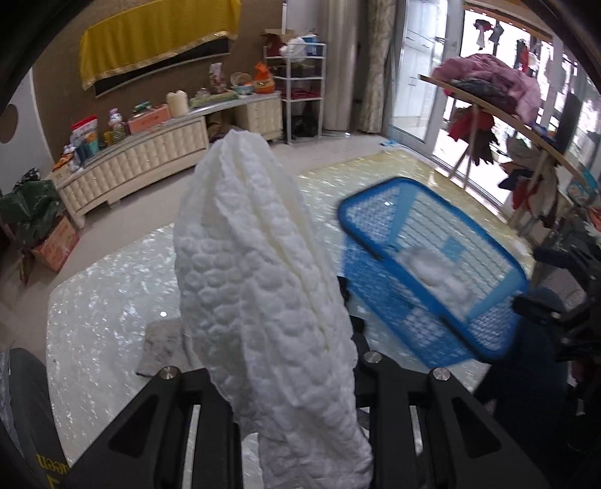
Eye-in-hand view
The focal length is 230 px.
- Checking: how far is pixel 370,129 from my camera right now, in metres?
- Around 1.832 metres.
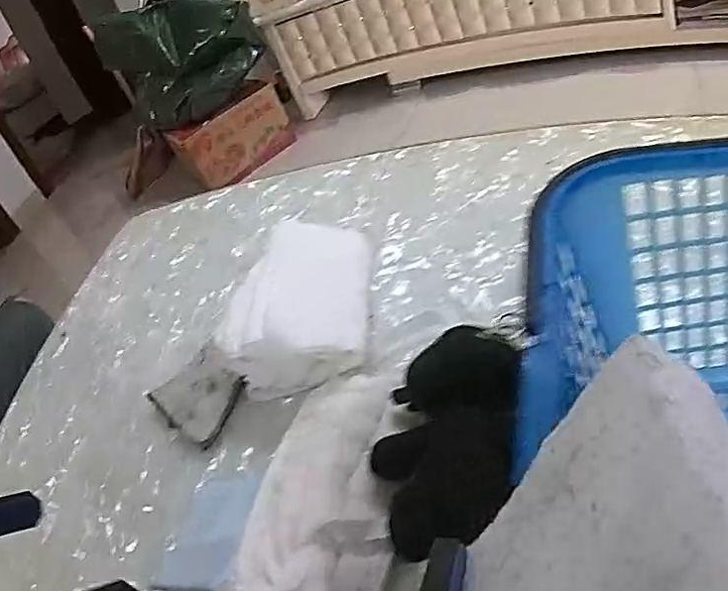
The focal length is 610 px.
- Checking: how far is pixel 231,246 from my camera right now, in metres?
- Around 0.600 metres.
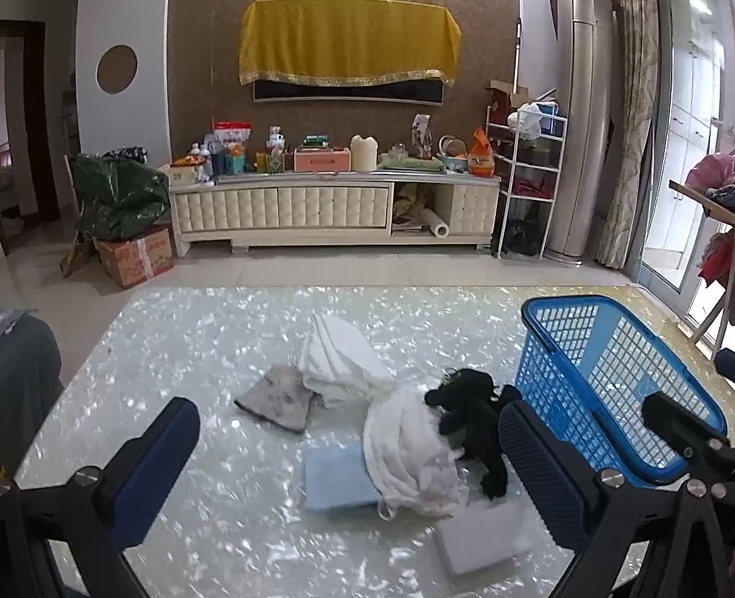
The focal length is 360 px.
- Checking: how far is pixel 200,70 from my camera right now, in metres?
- Around 1.514 metres.
